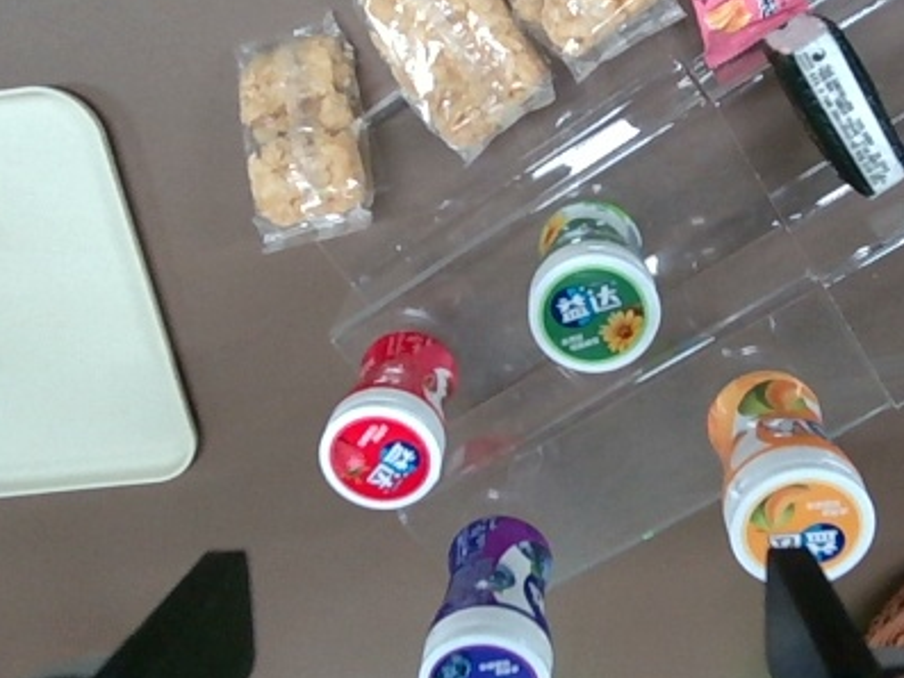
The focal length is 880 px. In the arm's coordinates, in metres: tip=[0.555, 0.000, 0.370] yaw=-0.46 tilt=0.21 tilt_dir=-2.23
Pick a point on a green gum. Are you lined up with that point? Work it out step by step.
Green gum: pixel (595, 306)
Going straight down, the gripper lands at: (582, 138)
Gap right in the picture ≈ 0.009 m
Gap up in the picture ≈ -0.039 m
Picture right, in the arm's axes = (cos(yaw), sin(yaw)) = (cos(-0.46), sin(-0.46)) = (0.896, -0.444)
Picture up, in the arm's axes = (-sin(yaw), cos(yaw)) = (0.444, 0.896)
Move = gap right × picture right + gap up × picture up = 0.009 × (0.896, -0.444) + (-0.039) × (0.444, 0.896) = (-0.009, -0.039) m
New position = tip + move = (0.555, 0.000) + (-0.009, -0.039) = (0.546, -0.039) m
Length of the move = √((-0.009)² + (-0.039)²) = 0.040 m
Lined up (within 0.02 m)? 0.040 ≥ 0.02, so no
